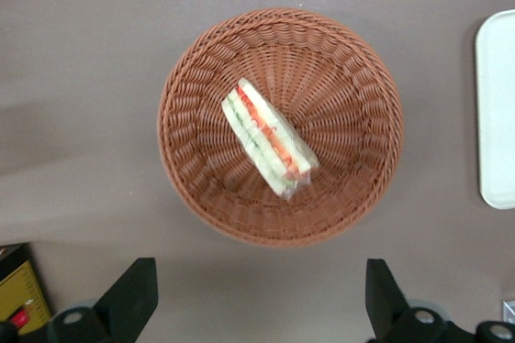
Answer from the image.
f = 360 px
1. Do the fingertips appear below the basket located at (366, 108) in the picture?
yes
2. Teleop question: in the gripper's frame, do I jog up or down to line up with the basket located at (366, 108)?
up
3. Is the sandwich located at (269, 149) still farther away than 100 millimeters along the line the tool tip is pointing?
yes
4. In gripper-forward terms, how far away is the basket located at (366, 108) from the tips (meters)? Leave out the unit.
0.302
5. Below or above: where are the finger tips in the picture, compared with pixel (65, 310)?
above
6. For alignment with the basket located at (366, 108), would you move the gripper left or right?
right
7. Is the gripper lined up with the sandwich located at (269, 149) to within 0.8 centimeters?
no
